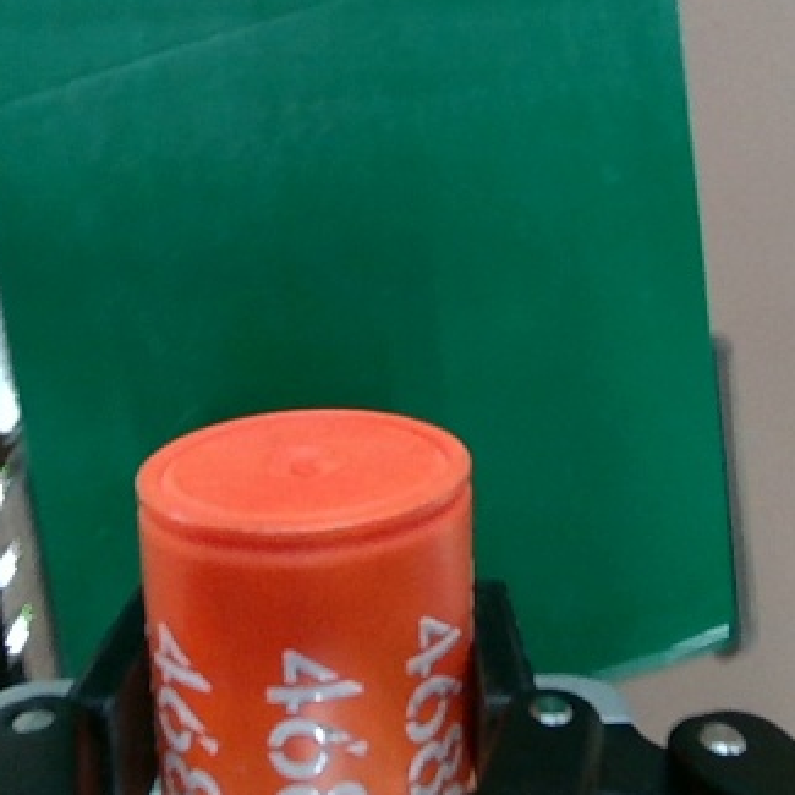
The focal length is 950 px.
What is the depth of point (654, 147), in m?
0.208
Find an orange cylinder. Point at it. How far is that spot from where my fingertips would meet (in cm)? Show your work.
Where the fingertips would meet: pixel (322, 630), depth ≈ 16.4 cm
Orange cylinder: pixel (306, 536), depth ≈ 10.6 cm
Ahead = object depth - fingertip depth = 10.6 - 16.4 = -5.8 cm
Right of the fingertips ≈ 0.2 cm
Down from the fingertips ≈ -3.3 cm
Straight-line distance = √(ahead² + right² + down²) = √((-5.8)² + 0.2² + (-3.3)²) = 6.7 cm
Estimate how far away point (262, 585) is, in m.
0.106
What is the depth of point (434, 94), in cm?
19.6
